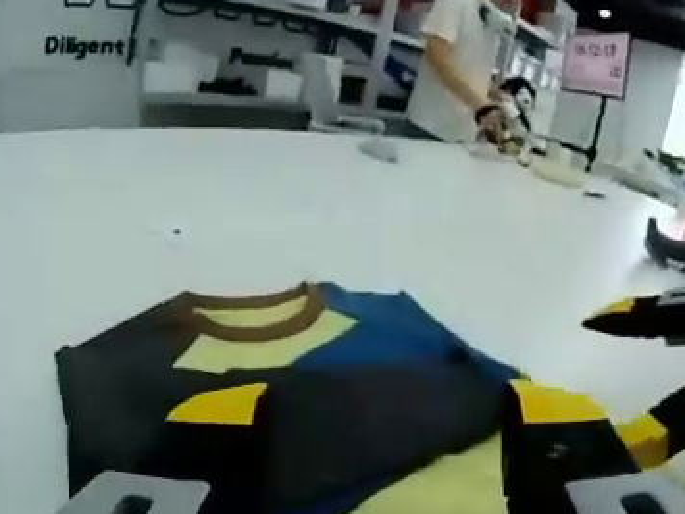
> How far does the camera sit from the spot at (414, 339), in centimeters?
34.9
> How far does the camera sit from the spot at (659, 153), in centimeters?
286.6
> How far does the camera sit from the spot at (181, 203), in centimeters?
53.5
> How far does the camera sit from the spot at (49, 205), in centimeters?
44.4
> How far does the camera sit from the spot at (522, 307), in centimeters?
43.5
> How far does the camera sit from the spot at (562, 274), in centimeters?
53.5
